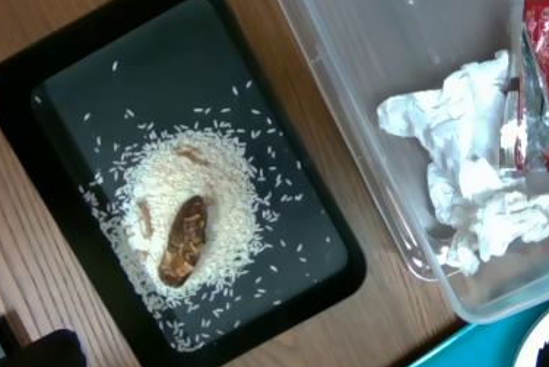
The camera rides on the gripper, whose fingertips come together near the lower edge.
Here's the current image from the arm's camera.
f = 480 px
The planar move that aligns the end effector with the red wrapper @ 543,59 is 16.4 cm to the right and 0.8 cm up.
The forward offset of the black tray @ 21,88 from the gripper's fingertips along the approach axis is 28.5 cm.
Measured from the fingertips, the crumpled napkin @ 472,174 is 27.2 cm away.
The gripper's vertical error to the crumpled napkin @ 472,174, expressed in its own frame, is 6.6 cm down.
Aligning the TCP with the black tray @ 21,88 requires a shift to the left.
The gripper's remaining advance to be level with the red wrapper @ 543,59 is 27.2 cm.
